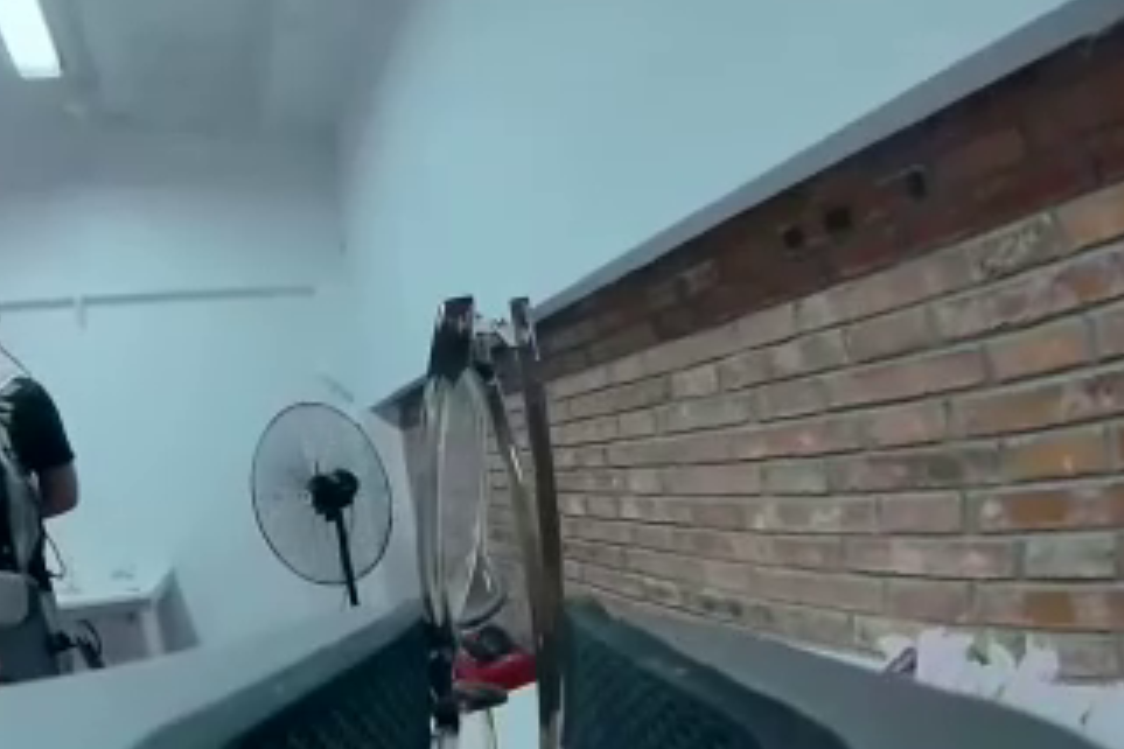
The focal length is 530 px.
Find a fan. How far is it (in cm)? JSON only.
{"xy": [316, 516], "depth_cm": 225.9}
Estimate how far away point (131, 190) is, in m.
2.366
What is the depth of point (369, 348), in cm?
239.7
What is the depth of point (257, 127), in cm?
271.2
